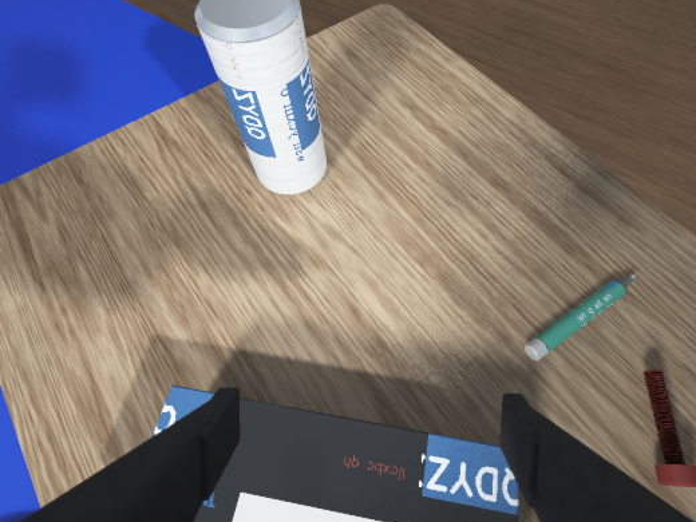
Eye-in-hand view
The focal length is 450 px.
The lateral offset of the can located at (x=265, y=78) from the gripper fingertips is 2.2 inches to the left.
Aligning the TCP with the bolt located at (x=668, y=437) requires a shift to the right.
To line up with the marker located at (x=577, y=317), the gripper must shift right.
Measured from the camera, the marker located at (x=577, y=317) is 10.5 inches away.
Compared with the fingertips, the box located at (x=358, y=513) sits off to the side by 0.2 inches to the left.
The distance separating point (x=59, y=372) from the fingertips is 8.9 inches.
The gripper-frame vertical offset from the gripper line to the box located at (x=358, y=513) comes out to 2.7 inches down.
